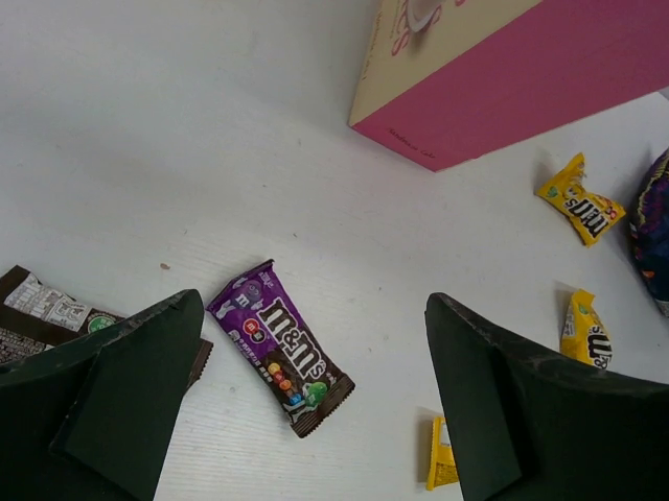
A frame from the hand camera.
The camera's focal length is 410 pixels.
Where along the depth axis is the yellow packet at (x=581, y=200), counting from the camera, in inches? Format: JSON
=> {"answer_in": 18.7}
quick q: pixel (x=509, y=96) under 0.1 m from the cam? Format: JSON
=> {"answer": false}
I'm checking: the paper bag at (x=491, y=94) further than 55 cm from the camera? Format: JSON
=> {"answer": false}
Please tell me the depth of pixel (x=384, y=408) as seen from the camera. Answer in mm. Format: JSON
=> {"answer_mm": 366}
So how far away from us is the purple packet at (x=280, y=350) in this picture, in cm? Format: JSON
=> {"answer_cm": 31.1}
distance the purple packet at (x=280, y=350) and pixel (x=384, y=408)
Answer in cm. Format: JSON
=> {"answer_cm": 12.2}
